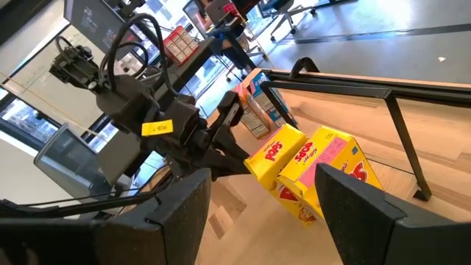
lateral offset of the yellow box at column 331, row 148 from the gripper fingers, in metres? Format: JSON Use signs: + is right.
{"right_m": 0.073}
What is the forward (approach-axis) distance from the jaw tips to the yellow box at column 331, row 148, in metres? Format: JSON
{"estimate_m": 0.106}
